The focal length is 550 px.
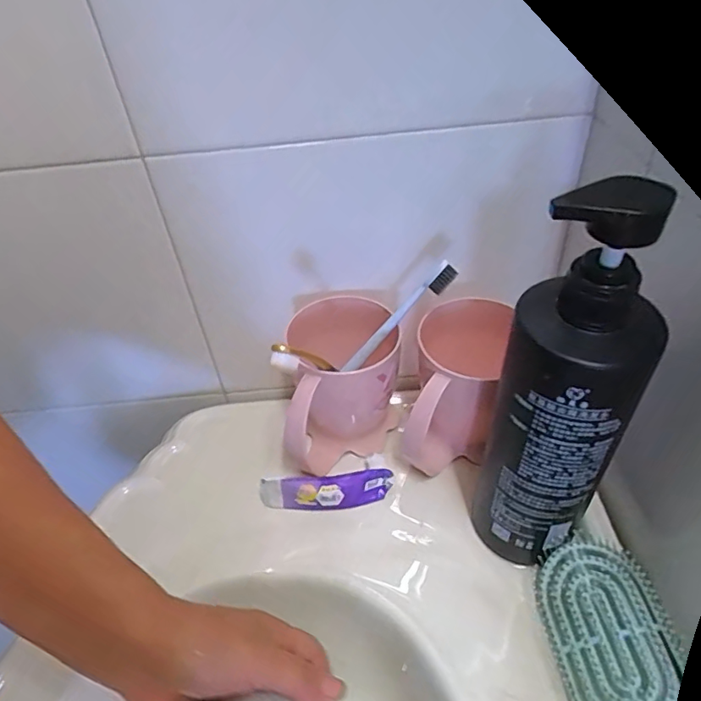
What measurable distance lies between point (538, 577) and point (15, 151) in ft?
1.64

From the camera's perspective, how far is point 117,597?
293 millimetres

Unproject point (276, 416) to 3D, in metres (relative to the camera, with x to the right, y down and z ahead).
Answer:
(-0.072, 0.063, 0.528)

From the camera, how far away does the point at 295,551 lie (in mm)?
428

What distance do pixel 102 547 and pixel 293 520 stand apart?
17.0cm

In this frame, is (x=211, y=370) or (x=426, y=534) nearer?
(x=426, y=534)

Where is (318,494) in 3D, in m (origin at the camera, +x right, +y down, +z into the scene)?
(-0.025, 0.115, 0.434)

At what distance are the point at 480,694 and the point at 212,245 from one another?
1.392 feet

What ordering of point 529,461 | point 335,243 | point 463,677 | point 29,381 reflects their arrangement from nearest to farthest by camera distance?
point 529,461, point 463,677, point 29,381, point 335,243

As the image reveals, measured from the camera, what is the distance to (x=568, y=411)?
0.936 ft

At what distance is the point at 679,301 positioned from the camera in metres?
0.32

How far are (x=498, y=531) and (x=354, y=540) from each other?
0.12 meters

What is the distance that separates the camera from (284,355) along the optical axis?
1.143 feet

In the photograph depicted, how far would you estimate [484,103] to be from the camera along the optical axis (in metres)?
0.33

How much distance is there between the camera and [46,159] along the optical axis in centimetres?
41.5

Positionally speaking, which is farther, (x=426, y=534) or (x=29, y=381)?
(x=29, y=381)

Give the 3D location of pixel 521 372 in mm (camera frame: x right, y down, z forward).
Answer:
(113, 15, 359)

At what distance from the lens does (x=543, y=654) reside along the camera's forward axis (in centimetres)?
35.9

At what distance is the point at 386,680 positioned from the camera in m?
0.40

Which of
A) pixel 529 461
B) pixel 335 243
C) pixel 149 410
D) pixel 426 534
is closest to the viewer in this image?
pixel 529 461

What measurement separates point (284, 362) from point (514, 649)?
245 mm

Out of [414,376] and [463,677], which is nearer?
[463,677]
